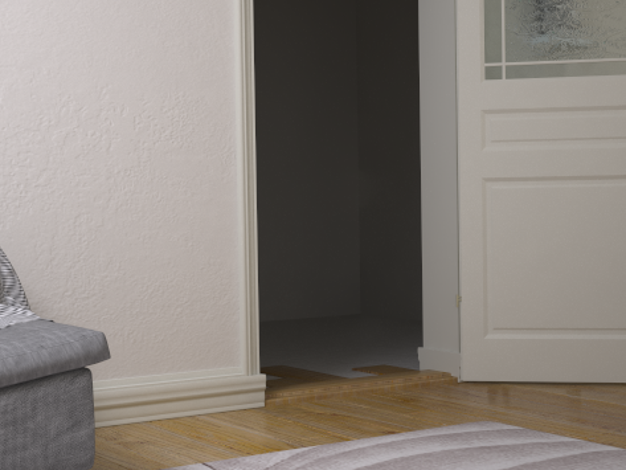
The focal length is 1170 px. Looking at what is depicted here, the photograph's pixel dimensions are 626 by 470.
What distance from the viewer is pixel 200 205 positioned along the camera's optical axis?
4.81 m

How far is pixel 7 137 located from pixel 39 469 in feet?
5.10

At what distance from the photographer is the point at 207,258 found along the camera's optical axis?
4.83m

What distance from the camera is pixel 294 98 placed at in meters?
9.04

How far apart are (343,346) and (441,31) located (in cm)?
234

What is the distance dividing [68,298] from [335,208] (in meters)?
4.90

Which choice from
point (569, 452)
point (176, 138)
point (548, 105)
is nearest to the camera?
point (569, 452)

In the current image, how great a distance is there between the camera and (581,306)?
17.7 feet

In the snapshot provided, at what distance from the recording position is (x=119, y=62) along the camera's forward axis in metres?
4.61

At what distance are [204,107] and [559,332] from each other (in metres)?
1.96

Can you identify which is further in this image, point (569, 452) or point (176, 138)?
point (176, 138)

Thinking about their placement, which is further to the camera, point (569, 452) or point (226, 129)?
point (226, 129)

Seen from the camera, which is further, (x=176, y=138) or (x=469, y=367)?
(x=469, y=367)

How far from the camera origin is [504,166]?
545 centimetres

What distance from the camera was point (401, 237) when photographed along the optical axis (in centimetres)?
892

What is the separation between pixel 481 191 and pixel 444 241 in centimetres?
33

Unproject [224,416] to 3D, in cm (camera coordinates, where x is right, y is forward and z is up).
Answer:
(-36, 477, -74)

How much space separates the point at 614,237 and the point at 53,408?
3010mm

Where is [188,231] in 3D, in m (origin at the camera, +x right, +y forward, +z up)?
(-0.51, 4.79, 0.02)

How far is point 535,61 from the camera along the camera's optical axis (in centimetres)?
542

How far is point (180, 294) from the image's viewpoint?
4769 millimetres

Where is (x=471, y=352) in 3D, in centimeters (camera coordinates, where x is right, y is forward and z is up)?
(75, 550, -55)

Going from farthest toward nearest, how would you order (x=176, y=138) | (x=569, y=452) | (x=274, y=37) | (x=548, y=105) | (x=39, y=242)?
(x=274, y=37) → (x=548, y=105) → (x=176, y=138) → (x=39, y=242) → (x=569, y=452)
